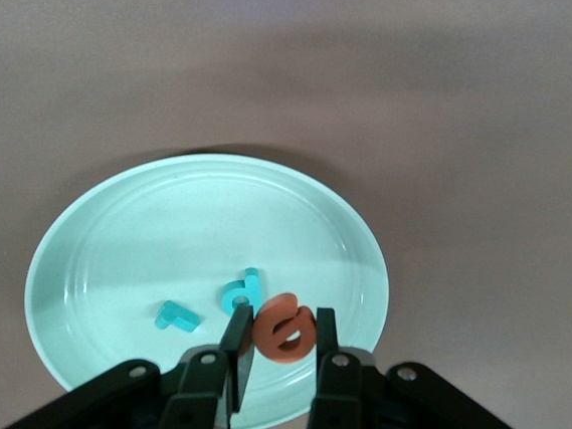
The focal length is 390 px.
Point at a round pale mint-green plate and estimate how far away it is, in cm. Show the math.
Location: (174, 228)
Opposite edges: (27, 285), (375, 240)
Span in the image = √((375 − 27)² + (285 − 240)²) = 351 px
Actual span ≈ 18.0 cm
Distance = focal length × actual span / span in the image = 390 × 18.0 / 351 = 20.0 cm
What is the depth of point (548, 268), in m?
0.276
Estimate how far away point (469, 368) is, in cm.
30.6
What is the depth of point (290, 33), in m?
0.192
